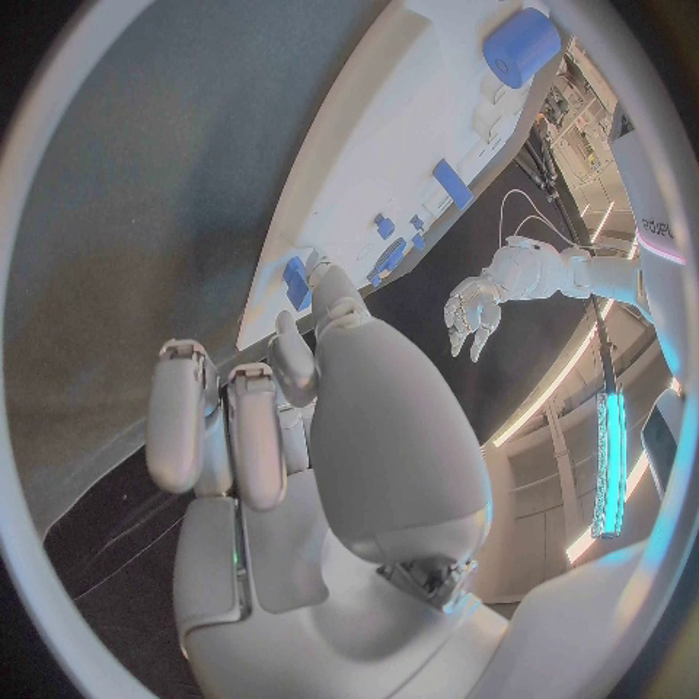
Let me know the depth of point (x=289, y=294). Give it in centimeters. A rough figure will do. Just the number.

13

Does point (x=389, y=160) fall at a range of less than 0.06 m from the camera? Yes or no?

No

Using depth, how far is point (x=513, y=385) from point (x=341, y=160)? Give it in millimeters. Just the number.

1509

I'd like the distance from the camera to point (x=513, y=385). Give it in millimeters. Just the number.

1019

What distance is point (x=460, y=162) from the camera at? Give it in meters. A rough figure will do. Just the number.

0.18

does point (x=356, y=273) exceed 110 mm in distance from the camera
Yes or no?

Yes

